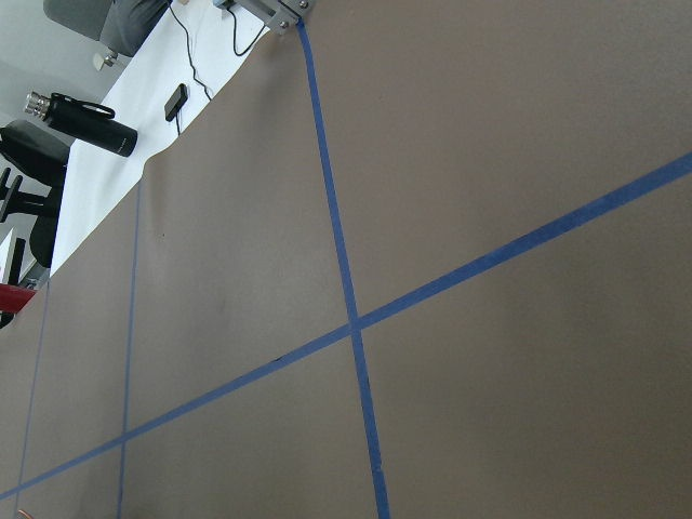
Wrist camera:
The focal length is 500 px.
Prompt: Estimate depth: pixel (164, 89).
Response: 1.139 meters

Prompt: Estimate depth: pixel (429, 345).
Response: 0.335 meters

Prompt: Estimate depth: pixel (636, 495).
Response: 0.233 meters

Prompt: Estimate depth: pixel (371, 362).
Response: 0.367 meters

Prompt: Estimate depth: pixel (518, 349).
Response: 0.291 meters

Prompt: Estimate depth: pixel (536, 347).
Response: 0.284 meters

